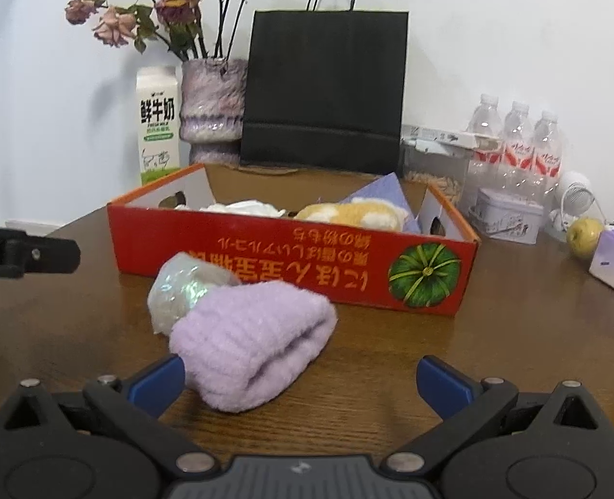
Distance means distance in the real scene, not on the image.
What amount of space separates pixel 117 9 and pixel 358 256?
53.4 centimetres

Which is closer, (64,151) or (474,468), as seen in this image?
(474,468)

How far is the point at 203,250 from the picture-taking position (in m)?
0.294

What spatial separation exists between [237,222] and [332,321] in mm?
113

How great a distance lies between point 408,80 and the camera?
0.570m

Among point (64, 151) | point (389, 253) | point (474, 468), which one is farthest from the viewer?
point (64, 151)

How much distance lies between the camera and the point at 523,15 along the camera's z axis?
0.461 m

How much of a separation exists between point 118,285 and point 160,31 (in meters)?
0.499

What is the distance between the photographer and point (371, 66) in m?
0.475

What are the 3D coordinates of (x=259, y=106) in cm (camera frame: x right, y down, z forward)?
(-7.5, -23.3, 54.2)

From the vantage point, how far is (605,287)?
364 millimetres

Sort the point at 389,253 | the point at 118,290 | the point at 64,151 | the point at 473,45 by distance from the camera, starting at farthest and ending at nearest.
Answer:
the point at 64,151, the point at 473,45, the point at 118,290, the point at 389,253

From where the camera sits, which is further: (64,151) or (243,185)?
(64,151)

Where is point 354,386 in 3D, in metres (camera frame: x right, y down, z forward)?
(0.030, 0.084, 0.208)

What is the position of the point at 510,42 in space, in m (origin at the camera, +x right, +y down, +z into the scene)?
(0.368, -0.384, 0.492)

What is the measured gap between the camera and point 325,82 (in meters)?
0.505

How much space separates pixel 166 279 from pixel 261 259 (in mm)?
92

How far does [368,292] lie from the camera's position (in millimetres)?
287

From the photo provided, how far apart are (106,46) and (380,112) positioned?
66.4cm

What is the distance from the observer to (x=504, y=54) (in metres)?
0.504

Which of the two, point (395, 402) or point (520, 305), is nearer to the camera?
point (395, 402)

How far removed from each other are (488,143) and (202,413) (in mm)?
491

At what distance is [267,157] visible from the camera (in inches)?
22.34
